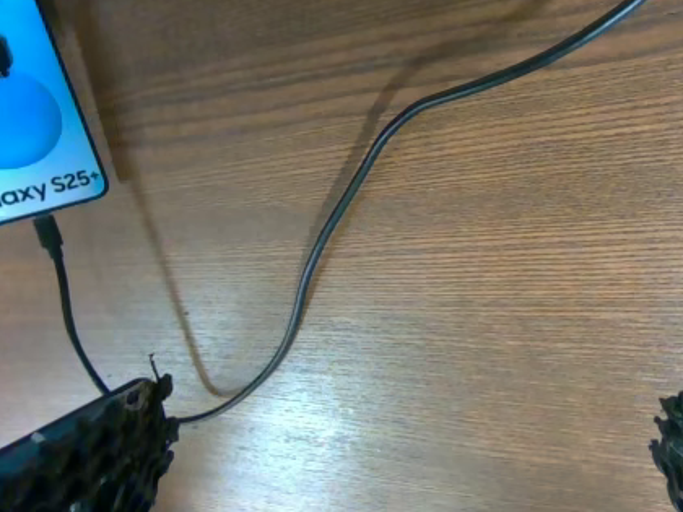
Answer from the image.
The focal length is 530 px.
- the phone at 0,137 L/R: left
